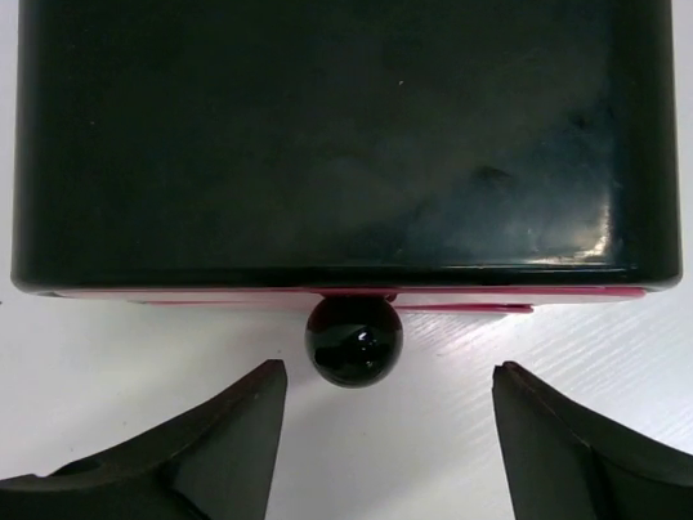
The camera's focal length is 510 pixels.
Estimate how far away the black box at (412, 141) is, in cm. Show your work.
Physical size ≈ 17.7 cm
Edge pixels: (17, 141), (675, 141)
Size in the image = 675 − 17 = 658 px
Depth = focal length × physical size / size in the image = 510 × 17.7 / 658 = 13.7 cm
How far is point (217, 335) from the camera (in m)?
0.31
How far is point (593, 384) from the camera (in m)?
0.31
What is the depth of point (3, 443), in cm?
30.0
